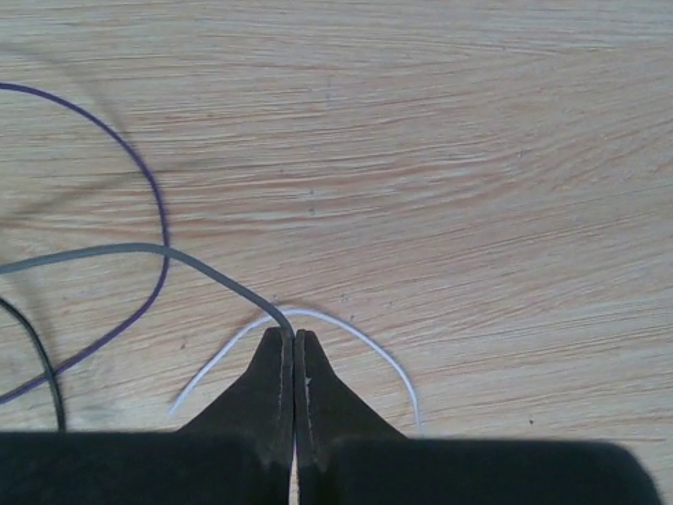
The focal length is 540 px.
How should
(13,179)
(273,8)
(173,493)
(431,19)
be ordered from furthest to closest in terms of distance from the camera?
1. (431,19)
2. (273,8)
3. (13,179)
4. (173,493)

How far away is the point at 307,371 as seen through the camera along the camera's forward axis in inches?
4.20

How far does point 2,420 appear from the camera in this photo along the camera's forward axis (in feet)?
0.58

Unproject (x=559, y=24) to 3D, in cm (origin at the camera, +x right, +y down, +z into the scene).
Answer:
(9.6, -9.8, 23.7)

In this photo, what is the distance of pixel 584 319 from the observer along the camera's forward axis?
9.98 inches

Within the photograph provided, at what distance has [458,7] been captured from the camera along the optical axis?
0.725 feet

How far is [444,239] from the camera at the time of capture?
0.745ft

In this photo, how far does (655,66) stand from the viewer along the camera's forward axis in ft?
0.84

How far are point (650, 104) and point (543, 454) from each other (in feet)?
0.89

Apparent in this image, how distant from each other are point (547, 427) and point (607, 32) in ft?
0.59

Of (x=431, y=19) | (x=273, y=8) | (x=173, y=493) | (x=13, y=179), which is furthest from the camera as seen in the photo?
(x=431, y=19)

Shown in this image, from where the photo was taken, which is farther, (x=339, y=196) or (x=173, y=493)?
(x=339, y=196)

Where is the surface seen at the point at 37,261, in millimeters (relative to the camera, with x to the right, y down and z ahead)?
(-102, 3, 178)

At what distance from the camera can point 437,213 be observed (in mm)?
225

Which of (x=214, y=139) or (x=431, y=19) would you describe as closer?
(x=214, y=139)

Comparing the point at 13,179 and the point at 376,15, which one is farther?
the point at 376,15

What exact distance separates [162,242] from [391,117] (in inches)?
3.96

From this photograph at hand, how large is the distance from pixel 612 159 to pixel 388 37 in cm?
12.0

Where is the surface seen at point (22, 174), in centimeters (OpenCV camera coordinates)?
(-10.5, -2.6, 17.5)

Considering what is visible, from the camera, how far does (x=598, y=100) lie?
0.25 m

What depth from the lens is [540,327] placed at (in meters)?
0.25

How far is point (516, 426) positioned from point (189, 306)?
0.16 metres

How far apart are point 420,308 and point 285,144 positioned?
8.7 centimetres
